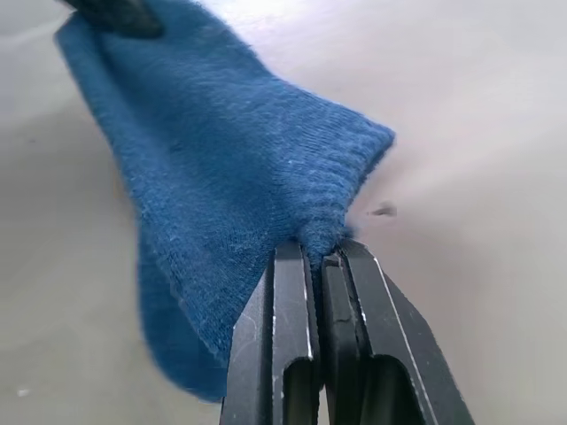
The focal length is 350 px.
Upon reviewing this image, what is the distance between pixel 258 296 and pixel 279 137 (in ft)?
0.216

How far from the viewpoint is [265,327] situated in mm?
63

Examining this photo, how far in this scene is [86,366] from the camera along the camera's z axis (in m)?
0.125

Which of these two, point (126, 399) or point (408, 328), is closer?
point (408, 328)

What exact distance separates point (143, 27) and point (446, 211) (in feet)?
0.542

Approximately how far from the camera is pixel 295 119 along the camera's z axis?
0.123 metres

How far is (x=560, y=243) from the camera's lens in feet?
0.412

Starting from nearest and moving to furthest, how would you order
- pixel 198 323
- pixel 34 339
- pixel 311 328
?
pixel 311 328 < pixel 198 323 < pixel 34 339

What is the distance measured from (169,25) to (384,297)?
168 millimetres

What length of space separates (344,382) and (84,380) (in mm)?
106

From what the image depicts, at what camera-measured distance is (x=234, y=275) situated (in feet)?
0.340

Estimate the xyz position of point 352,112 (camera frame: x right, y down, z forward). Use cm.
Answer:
(2.6, -3.5, 12.3)

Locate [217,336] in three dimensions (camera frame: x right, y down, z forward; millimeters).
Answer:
(-17, 36, 100)

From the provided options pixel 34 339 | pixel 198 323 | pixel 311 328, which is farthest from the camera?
pixel 34 339

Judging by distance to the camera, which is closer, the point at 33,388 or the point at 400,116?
the point at 33,388

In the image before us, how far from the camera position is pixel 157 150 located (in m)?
0.146

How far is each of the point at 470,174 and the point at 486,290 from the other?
5.0 centimetres

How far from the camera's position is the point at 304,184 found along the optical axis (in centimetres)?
10.3

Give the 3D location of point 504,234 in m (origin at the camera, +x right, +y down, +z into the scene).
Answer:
(0.085, 0.008, 0.130)

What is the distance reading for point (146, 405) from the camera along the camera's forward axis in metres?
0.112

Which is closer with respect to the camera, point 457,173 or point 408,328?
point 408,328

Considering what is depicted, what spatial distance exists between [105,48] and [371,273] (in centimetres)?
17.6

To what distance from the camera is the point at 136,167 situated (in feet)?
0.457
